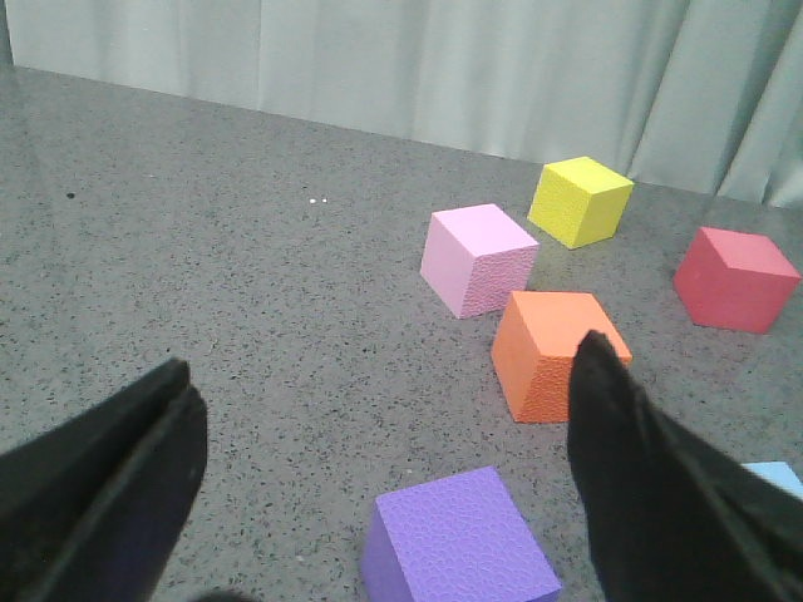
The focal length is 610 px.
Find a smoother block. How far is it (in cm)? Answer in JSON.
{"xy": [478, 260], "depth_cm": 43.3}
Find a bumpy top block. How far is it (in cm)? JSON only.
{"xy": [581, 197], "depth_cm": 54.5}
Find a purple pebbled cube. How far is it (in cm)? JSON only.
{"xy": [449, 539], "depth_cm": 25.5}
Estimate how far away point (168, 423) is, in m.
0.089
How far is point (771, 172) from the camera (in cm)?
70.3
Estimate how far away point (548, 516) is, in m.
0.339
